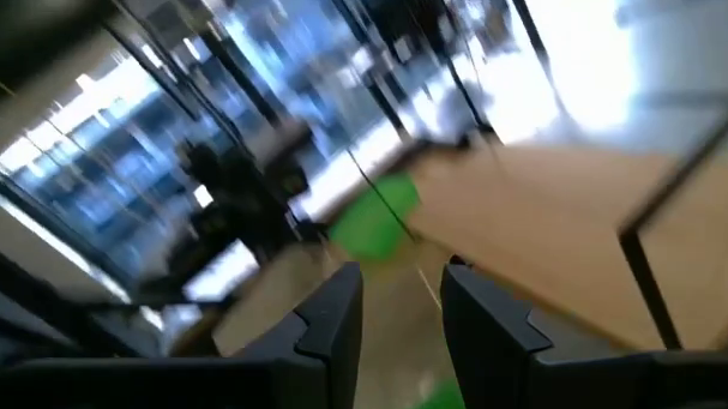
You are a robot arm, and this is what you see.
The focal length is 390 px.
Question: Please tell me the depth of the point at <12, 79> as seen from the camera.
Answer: 263.9 centimeters.

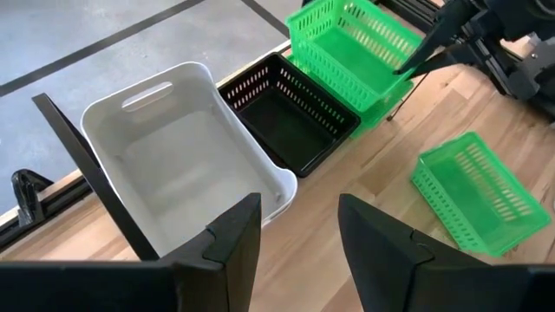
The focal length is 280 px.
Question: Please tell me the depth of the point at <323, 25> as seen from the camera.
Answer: 47.7 centimeters.

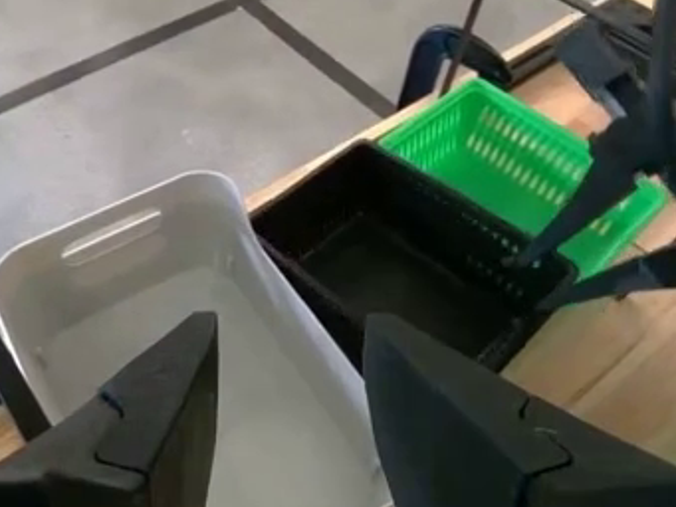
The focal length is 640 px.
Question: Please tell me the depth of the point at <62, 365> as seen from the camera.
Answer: 36.8 centimeters.

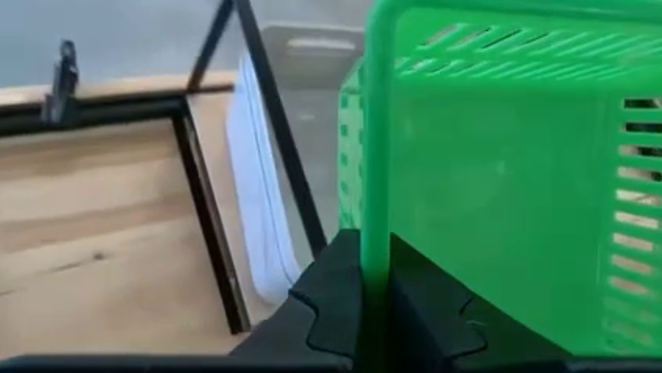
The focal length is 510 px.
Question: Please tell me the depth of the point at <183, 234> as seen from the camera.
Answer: 43.2 centimeters.

